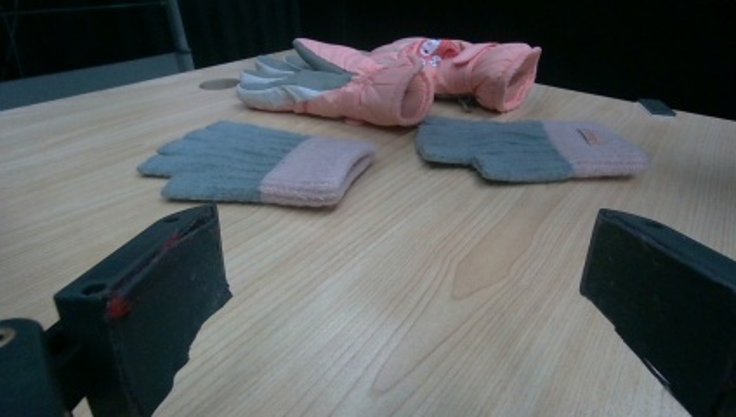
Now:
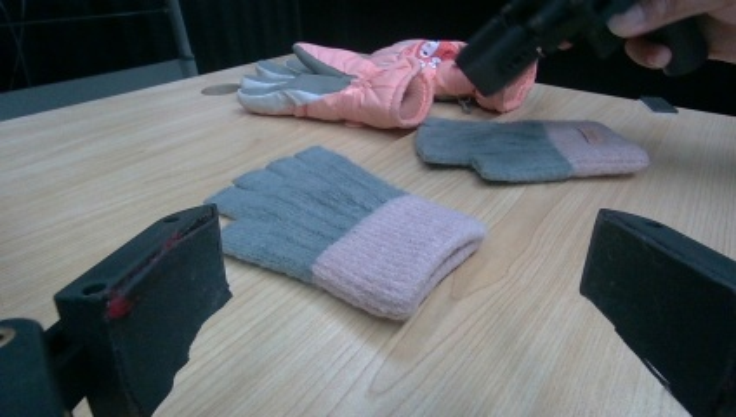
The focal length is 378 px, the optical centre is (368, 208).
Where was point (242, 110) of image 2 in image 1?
[241, 105]
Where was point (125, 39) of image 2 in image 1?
[121, 31]
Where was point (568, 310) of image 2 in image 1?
[569, 310]
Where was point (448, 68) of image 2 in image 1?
[449, 67]
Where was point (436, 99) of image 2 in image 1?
[436, 98]
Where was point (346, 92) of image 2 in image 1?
[347, 89]
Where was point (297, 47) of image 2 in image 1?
[298, 43]
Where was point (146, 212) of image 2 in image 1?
[144, 207]
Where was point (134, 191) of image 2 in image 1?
[132, 186]
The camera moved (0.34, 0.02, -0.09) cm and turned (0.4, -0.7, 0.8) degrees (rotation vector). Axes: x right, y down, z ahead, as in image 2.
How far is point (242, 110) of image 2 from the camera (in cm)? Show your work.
In image 1: (241, 105)
Lens distortion: small
With the camera's turn undone = (241, 105) rotated by (-0.4, 0.7, -0.8) degrees = (245, 110)
Disparity in x = 245 - 242 = 3 px, too small to triangulate
Depth by eye: about 39.5 cm
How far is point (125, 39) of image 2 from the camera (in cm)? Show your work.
In image 1: (121, 31)
Lens distortion: small
With the camera's turn undone = (121, 31) rotated by (-0.4, 0.7, -0.8) degrees = (126, 39)
Disparity in x = 126 - 125 = 1 px, too small to triangulate
Depth by eye: about 136.3 cm
